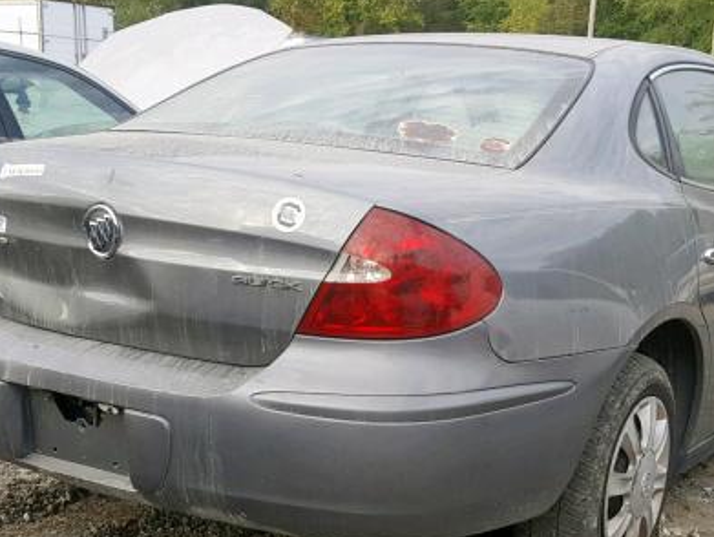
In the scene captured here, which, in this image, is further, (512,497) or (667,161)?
(667,161)

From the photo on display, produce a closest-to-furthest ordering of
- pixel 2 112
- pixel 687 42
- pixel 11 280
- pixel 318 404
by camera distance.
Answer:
pixel 318 404 → pixel 11 280 → pixel 2 112 → pixel 687 42

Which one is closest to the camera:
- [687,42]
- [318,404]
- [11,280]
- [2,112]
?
[318,404]

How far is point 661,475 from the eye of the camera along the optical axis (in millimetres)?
3176

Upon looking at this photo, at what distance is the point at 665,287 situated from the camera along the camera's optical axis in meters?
2.95

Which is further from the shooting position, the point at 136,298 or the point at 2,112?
the point at 2,112

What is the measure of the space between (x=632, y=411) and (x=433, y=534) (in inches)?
29.8

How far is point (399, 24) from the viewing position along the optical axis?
50548 millimetres

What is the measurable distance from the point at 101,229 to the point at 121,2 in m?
61.7

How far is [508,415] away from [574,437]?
0.29 metres

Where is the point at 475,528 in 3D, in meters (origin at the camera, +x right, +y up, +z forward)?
(0.26, -0.58, 2.50)

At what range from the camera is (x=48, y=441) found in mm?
2649

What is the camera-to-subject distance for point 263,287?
7.82ft

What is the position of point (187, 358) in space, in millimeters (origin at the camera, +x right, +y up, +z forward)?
(-374, -200, 2501)

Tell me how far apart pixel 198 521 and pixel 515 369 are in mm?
1316

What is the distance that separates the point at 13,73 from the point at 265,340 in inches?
138

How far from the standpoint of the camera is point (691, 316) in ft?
10.2

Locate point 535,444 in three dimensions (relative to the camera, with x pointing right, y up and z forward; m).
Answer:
(0.40, -0.39, 2.50)

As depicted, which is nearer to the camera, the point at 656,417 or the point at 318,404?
the point at 318,404

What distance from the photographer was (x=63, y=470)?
2.64 metres

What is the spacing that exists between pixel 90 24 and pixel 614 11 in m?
37.3

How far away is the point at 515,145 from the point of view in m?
2.91

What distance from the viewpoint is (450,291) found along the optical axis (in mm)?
2354
